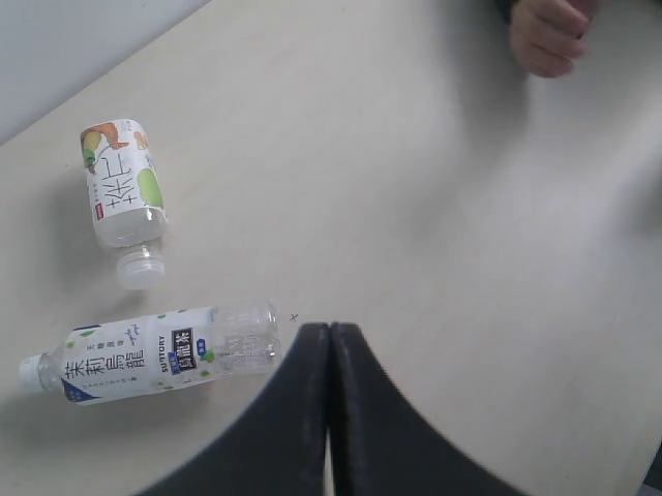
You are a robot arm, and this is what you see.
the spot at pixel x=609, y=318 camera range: 49 centimetres
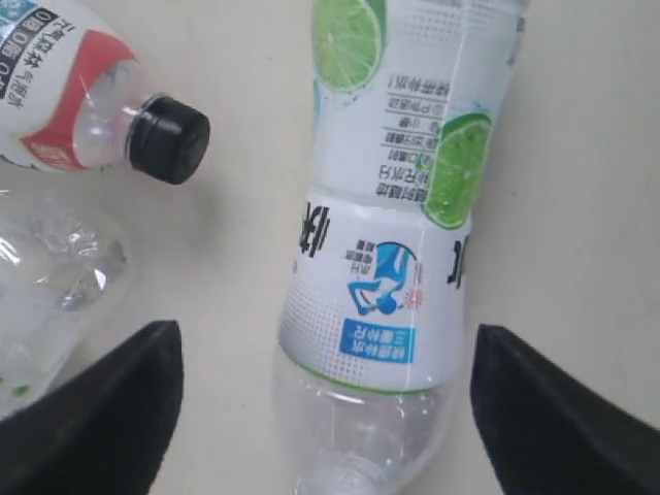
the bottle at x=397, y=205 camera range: 16 centimetres
